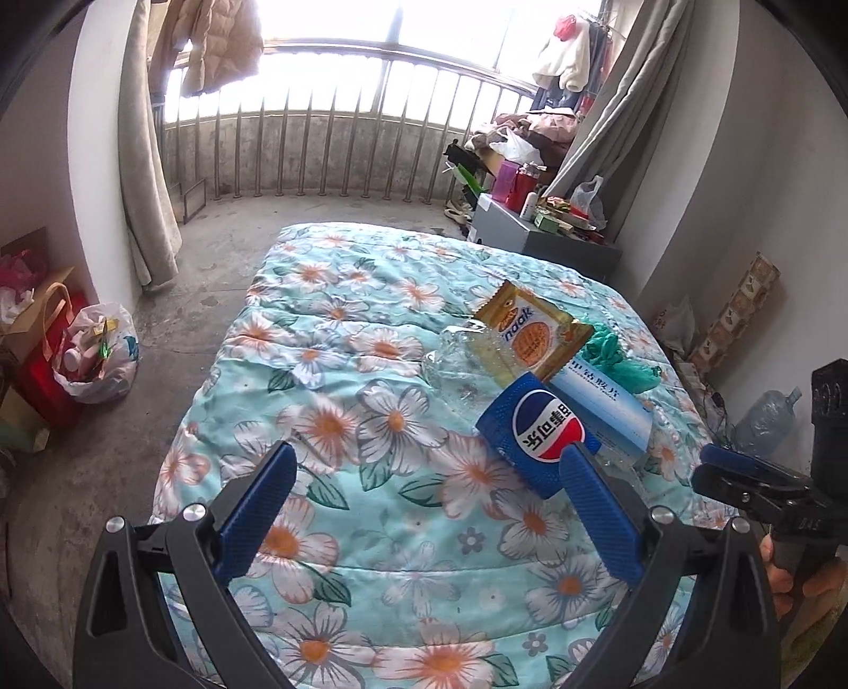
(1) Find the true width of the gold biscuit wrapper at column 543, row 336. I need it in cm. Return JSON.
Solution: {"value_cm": 5.4}
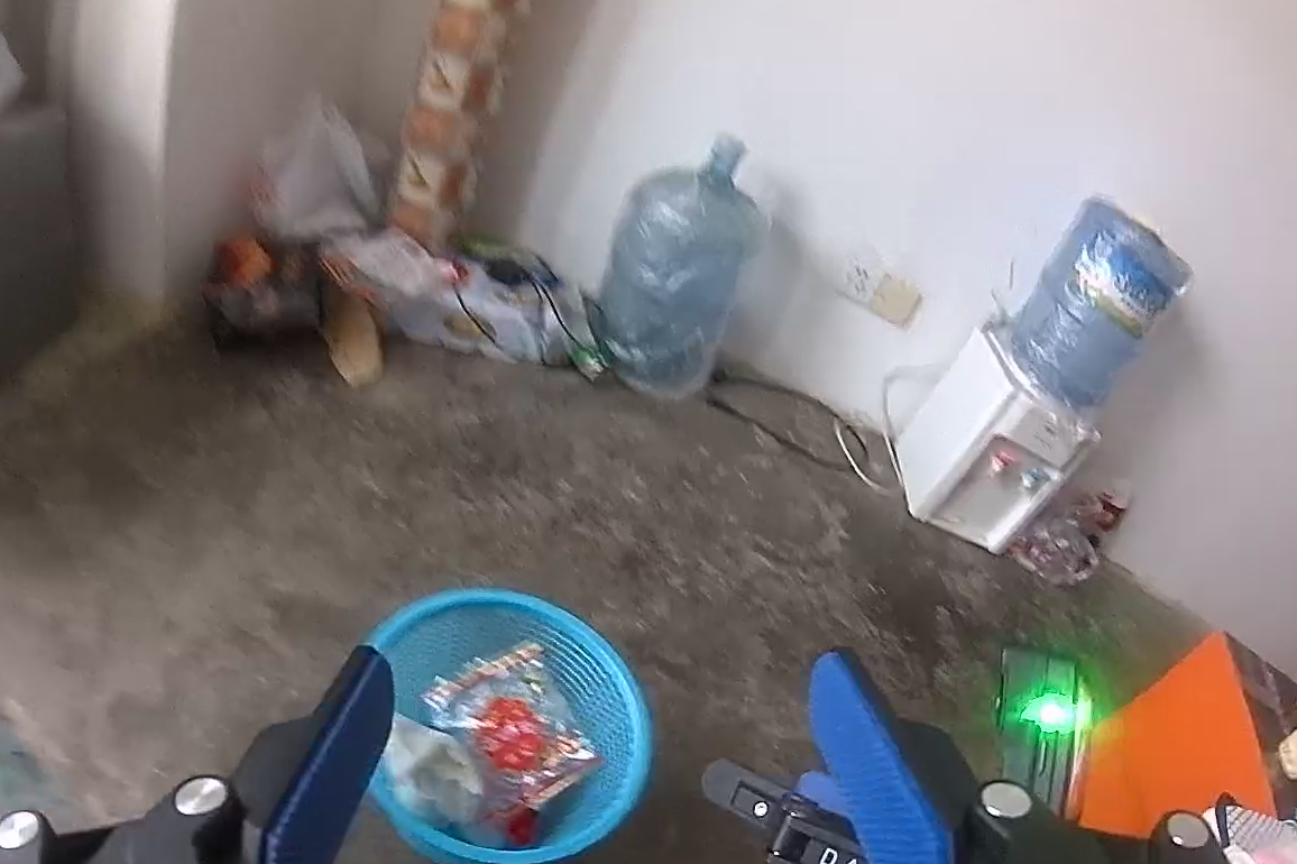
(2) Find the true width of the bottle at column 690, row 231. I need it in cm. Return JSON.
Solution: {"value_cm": 24.2}
